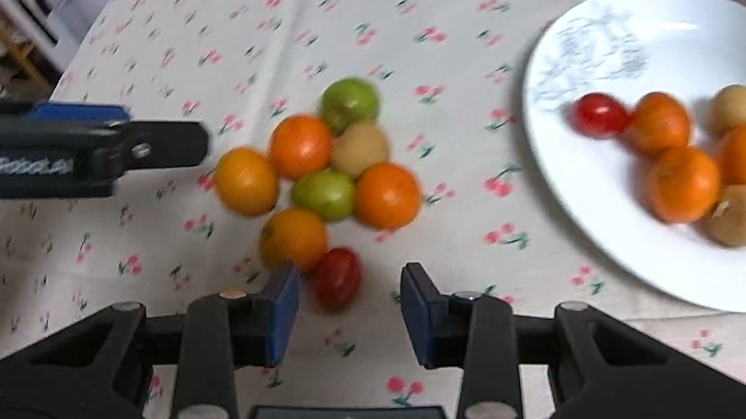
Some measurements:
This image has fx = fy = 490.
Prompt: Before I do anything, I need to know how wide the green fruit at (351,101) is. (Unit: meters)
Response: 0.031

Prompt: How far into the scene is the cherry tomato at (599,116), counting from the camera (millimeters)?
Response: 200

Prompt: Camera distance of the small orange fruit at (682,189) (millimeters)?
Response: 163

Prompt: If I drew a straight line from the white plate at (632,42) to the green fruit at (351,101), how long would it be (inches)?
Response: 6.5

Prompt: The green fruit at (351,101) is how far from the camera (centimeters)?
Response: 24.0

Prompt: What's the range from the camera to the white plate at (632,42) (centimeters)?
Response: 24.1

